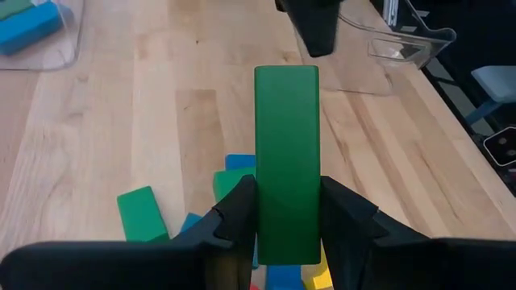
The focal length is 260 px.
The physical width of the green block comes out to 2.3 centimetres.
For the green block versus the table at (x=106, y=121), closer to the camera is the green block.
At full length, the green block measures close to 7.2 centimetres.
